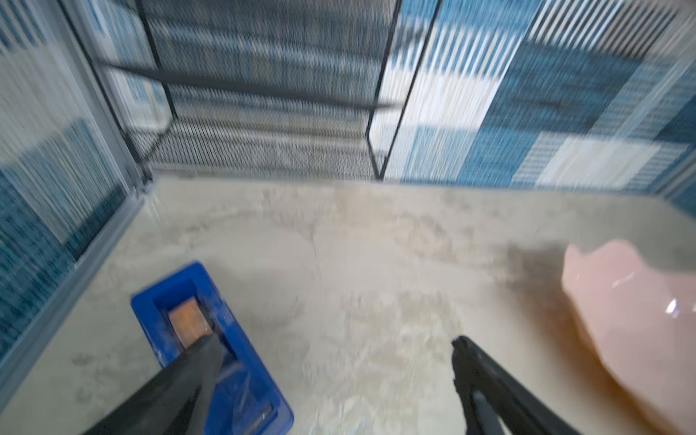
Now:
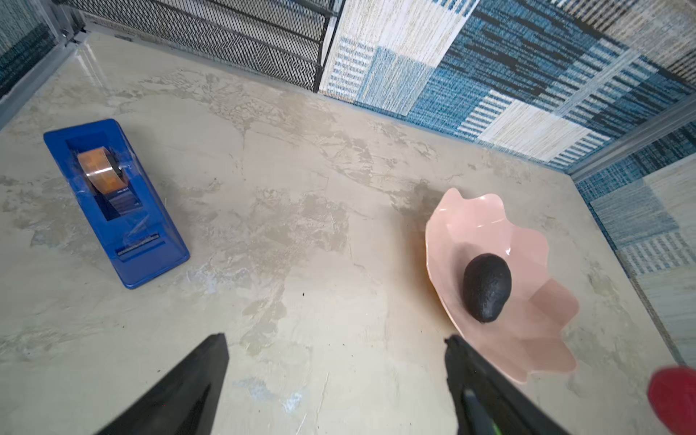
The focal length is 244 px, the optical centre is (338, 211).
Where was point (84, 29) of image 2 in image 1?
[151, 179]
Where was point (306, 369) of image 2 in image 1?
out of view
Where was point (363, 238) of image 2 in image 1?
[484, 334]
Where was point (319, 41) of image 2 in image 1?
[364, 135]
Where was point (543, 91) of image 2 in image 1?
[594, 125]
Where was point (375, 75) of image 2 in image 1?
[419, 150]
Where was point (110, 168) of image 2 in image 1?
[204, 323]
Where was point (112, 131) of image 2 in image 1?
[198, 276]
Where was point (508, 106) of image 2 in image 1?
[561, 145]
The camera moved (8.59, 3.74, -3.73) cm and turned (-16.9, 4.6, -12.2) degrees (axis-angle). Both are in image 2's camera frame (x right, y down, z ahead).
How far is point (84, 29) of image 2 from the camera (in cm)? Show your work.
Same point in image 1: (151, 179)
Lens distortion: small, but non-square pixels can throw off triangulation
Estimated depth ≈ 39.0 cm
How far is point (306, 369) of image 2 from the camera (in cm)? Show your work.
Same point in image 1: out of view, so can't triangulate
Estimated depth ≈ 26.4 cm
